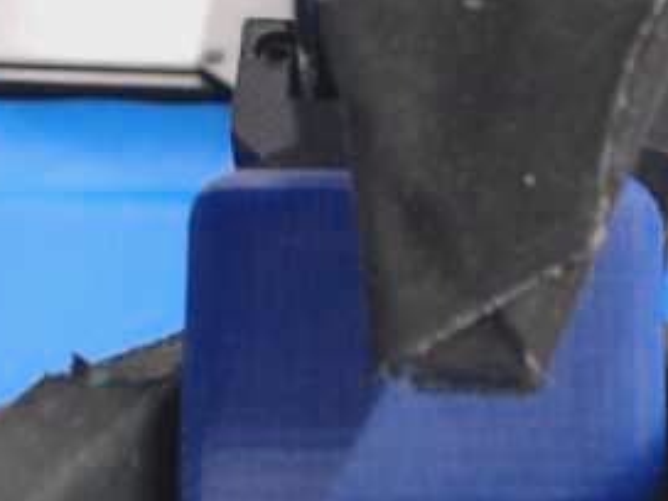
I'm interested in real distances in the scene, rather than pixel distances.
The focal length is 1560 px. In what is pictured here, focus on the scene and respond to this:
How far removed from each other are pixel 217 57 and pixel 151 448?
53.9cm

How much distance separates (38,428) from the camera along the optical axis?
0.125 meters

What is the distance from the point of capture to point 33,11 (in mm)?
749

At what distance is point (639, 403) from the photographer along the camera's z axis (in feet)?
0.455

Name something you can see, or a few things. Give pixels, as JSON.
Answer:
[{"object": "blue block", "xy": [426, 460]}]

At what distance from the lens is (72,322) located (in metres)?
0.583

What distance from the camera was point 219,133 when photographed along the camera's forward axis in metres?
0.655

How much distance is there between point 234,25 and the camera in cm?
68.3

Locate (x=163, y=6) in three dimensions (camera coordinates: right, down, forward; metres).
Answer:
(-0.081, -0.116, 0.754)

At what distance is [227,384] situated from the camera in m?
0.139

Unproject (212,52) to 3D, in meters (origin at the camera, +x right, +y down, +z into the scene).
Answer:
(-0.052, -0.084, 0.671)

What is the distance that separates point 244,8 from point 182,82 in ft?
0.161

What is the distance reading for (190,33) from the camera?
0.736 meters
